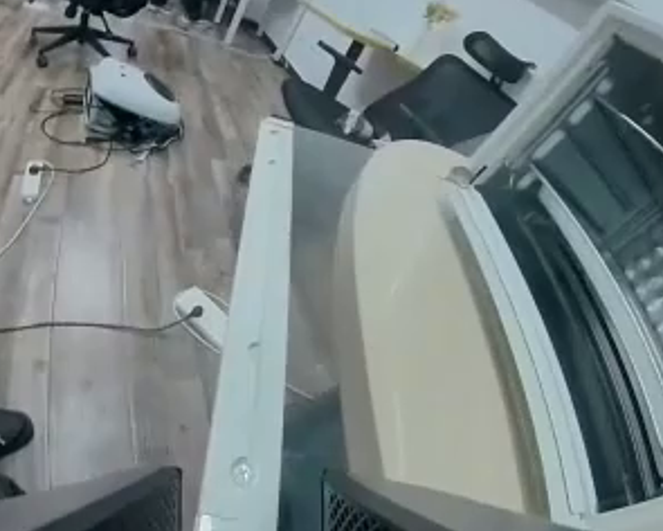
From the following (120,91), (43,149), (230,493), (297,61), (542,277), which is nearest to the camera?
(230,493)

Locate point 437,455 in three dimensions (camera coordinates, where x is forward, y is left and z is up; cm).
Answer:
(15.4, -5.6, -9.1)

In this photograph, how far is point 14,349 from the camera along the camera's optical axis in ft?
1.845

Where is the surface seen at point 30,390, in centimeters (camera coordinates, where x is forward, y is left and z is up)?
(53.6, 66.5, -27.2)

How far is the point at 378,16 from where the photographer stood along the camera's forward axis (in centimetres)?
194.1

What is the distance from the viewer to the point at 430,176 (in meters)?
0.414

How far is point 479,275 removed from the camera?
313 millimetres

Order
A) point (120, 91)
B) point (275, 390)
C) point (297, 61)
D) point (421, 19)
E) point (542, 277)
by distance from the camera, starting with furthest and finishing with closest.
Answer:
point (297, 61)
point (421, 19)
point (120, 91)
point (542, 277)
point (275, 390)

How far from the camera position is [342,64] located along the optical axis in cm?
138.0

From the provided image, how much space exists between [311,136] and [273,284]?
19.3 centimetres

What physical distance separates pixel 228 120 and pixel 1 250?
1.356m

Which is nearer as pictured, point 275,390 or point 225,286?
point 275,390

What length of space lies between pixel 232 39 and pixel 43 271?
2965mm

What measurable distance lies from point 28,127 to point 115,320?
3.251ft

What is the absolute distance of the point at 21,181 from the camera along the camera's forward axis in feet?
2.755

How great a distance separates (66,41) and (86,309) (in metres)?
1.790

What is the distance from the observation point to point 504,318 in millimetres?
245

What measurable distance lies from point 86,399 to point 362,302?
759 mm

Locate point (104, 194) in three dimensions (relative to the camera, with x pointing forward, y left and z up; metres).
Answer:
(1.005, 0.769, 0.269)

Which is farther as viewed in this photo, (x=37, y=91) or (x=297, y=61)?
(x=297, y=61)

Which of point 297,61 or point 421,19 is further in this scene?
point 297,61

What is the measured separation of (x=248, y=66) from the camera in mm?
2514

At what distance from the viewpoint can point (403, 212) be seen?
30.1 centimetres
